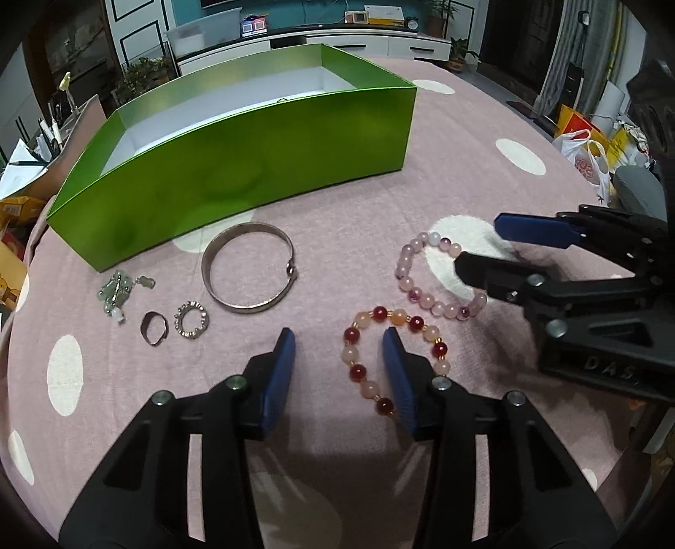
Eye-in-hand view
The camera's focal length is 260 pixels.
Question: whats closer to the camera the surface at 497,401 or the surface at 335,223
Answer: The surface at 497,401 is nearer the lens.

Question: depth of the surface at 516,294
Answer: Depth: 0.091 m.

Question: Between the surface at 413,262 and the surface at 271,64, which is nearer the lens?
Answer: I'd say the surface at 413,262.

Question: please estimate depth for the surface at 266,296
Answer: 0.144 m.

